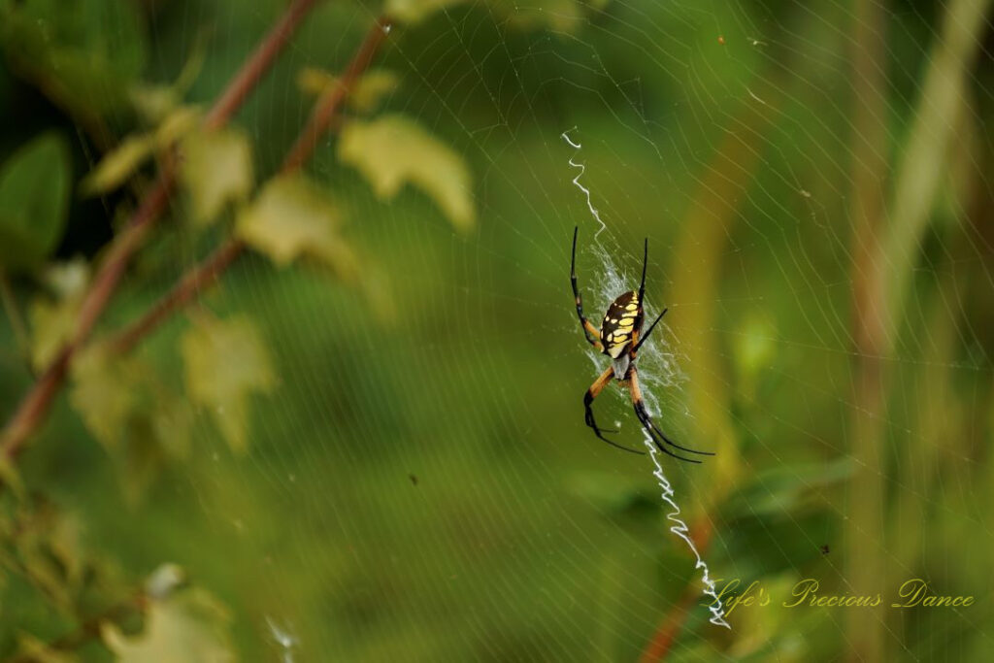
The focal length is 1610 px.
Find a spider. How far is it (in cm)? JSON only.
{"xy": [621, 355], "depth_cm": 50.3}
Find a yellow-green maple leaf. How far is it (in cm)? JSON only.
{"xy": [409, 163], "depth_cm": 45.4}
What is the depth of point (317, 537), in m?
0.66
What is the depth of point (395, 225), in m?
0.65
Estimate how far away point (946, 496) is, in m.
0.44
